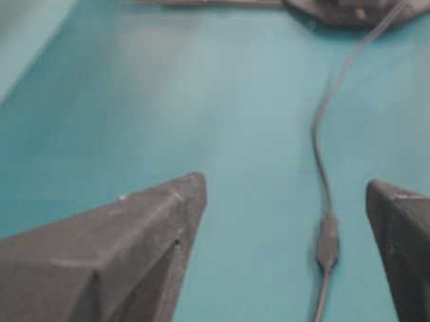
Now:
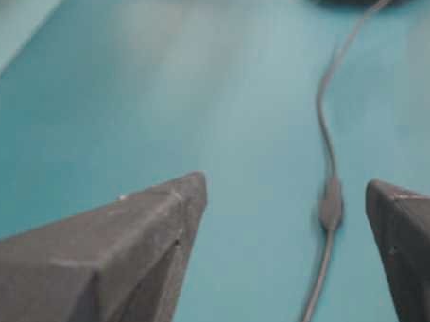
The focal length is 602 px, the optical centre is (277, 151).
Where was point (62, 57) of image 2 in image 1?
[60, 87]
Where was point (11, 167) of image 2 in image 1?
[10, 204]
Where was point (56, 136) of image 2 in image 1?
[54, 171]
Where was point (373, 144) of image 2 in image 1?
[368, 178]
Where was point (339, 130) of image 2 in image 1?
[335, 163]
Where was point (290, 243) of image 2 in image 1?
[287, 281]
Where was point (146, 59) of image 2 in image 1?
[143, 90]
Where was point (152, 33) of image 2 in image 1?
[149, 62]
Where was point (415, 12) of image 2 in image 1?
[409, 39]
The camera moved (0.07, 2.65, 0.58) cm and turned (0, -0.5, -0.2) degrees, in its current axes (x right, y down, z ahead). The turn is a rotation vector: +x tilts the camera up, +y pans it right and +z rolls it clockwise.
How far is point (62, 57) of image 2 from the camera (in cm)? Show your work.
In image 1: (60, 87)
Lens distortion: small
Without the rotation = (60, 87) rotated by (0, 0.5, 0.2) degrees = (66, 86)
Disparity in y = 86 - 57 = 29 px
Pixels from centre = 86 - 151 = -65 px
Depth = (focal length · move down - pixels from centre · move ahead) / disparity = (602 · 2.65 - (-65) · 0.58) / 29 = (1595.3 - (-37.7)) / 29 = 1633 / 29 = 56.3 cm
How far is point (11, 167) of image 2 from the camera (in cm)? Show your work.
In image 1: (10, 204)
Lens distortion: small
Without the rotation = (10, 204) rotated by (0, 0.5, 0.2) degrees = (16, 203)
Disparity in y = 203 - 167 = 36 px
Pixels from centre = 203 - 151 = 52 px
Depth = (focal length · move down - pixels from centre · move ahead) / disparity = (602 · 2.65 - 52 · 0.58) / 36 = (1595.3 - 30.16) / 36 = 1565.14 / 36 = 43.5 cm
